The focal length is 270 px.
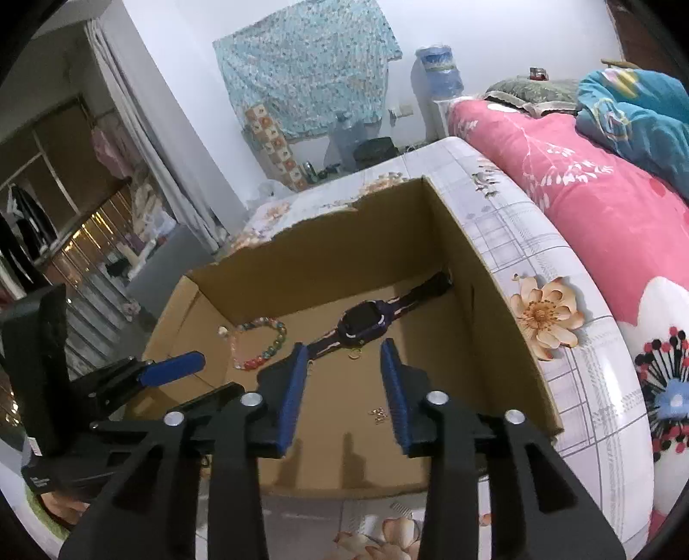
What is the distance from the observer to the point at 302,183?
1955 millimetres

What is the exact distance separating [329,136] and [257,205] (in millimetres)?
774

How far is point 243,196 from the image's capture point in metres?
1.743

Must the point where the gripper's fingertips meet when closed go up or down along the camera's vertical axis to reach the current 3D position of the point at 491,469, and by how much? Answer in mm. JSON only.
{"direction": "down", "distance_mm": 17}

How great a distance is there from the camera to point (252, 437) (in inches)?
2.41

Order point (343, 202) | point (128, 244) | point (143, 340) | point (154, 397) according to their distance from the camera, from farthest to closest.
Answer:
point (143, 340) → point (128, 244) → point (343, 202) → point (154, 397)

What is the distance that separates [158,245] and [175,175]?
552mm

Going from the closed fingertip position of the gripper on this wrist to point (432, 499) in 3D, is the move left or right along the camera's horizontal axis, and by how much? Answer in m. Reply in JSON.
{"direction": "right", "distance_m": 0.019}

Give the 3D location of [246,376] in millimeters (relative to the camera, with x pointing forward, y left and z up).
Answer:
(288, 113, -109)

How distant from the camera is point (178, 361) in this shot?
0.178 metres

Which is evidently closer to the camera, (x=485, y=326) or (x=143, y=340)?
(x=485, y=326)

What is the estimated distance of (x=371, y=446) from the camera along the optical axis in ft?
0.603

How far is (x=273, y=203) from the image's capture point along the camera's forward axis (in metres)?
0.675

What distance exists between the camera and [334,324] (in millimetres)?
291

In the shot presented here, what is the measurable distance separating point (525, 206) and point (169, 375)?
42.5 cm

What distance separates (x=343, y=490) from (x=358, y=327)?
6.05 inches

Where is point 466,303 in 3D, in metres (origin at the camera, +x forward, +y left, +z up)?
(0.201, -0.102, -0.016)

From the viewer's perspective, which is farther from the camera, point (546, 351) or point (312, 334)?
point (312, 334)

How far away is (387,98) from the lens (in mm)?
1569

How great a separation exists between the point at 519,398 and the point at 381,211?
19.1cm

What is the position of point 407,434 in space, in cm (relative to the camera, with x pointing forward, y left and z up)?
(6.3, -1.8, -4.1)

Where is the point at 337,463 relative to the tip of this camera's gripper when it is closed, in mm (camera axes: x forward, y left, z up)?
(53, 5, -110)

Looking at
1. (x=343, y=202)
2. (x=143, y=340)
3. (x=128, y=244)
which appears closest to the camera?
(x=343, y=202)

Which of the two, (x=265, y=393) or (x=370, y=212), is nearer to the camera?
(x=265, y=393)

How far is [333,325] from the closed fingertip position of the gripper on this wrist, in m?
0.162

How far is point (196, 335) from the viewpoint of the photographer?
0.919 feet

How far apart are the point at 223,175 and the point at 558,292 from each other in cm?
186.3
